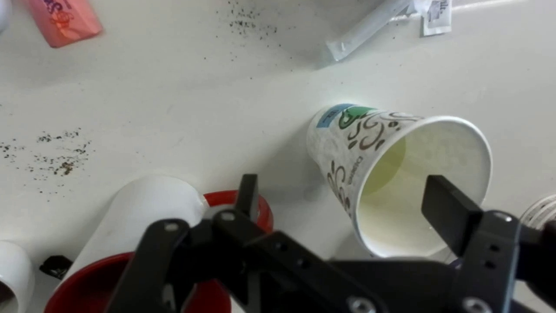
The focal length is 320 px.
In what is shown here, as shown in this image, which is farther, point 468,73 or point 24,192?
point 468,73

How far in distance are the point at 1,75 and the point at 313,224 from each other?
0.259 m

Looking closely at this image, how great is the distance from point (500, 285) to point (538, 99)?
338 mm

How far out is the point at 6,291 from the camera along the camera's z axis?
22.7cm

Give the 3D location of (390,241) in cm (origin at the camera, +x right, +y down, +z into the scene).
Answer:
(7.4, 5.6, 21.5)

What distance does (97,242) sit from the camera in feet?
0.550

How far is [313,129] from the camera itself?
0.258 meters

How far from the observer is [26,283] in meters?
0.210

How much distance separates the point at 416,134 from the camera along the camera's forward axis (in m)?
0.230

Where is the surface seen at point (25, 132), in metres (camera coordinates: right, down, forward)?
(-0.171, -0.017, 0.214)

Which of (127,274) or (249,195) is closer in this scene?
(127,274)

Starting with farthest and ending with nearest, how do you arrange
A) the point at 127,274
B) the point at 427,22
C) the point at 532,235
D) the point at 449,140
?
the point at 427,22 > the point at 449,140 > the point at 532,235 > the point at 127,274

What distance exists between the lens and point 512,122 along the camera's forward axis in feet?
1.071

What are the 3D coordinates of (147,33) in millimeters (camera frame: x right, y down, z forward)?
(-89, -83, 213)

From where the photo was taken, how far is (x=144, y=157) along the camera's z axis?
24.0 centimetres

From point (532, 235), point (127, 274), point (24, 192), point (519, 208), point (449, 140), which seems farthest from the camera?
point (519, 208)

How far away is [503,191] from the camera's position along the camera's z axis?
1.182 ft

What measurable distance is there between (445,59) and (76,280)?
307 mm

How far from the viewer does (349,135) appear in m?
0.205

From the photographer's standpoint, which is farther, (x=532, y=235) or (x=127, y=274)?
(x=532, y=235)

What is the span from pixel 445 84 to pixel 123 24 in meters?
0.265

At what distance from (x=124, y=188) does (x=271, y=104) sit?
12.8 centimetres

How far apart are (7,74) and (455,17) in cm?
33.1
